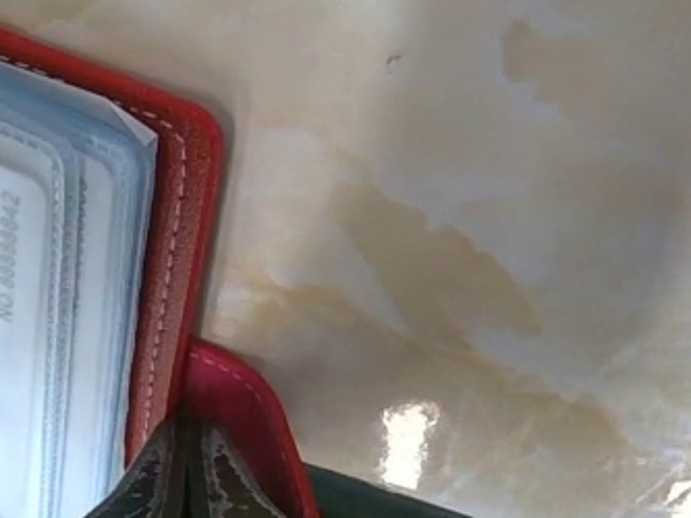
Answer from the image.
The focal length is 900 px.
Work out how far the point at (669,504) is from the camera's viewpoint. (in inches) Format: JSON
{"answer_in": 4.9}
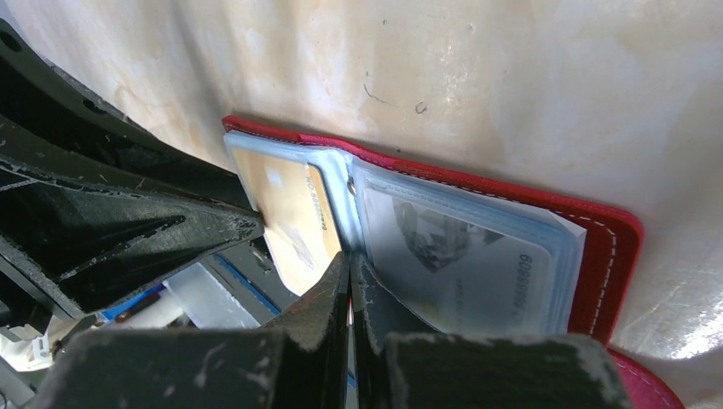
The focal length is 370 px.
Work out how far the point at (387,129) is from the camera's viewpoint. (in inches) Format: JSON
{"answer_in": 4.1}
